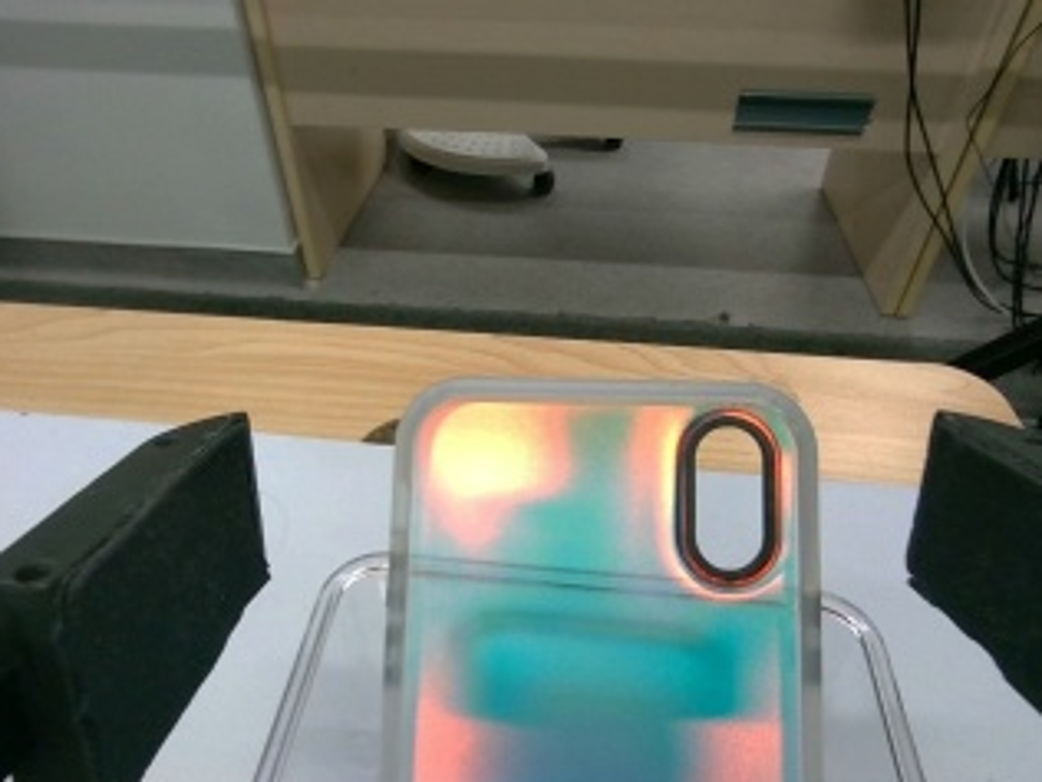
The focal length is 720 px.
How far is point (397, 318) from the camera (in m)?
1.39
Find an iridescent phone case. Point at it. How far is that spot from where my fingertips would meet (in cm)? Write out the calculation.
Where the fingertips would meet: pixel (578, 436), depth ≈ 11.2 cm
Iridescent phone case: pixel (601, 595), depth ≈ 12.9 cm
Ahead = object depth − fingertip depth = 12.9 − 11.2 = 1.7 cm
Right of the fingertips ≈ 0.5 cm
Down from the fingertips ≈ 3.0 cm
Straight-line distance = √(ahead² + right² + down²) = √(1.7² + 0.5² + 3.0²) = 3.5 cm
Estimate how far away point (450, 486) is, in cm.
13.1
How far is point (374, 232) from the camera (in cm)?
163.9
